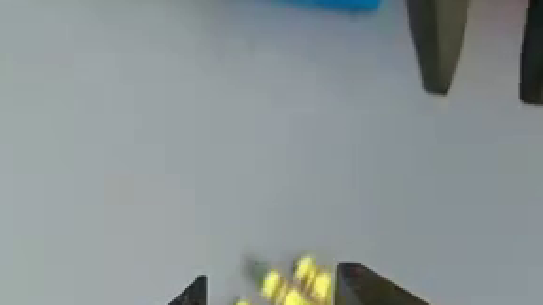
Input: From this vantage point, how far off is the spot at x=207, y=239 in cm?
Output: 28.0 centimetres
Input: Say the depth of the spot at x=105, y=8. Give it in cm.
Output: 34.8 centimetres
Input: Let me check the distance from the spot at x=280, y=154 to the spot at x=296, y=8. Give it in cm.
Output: 9.5 centimetres
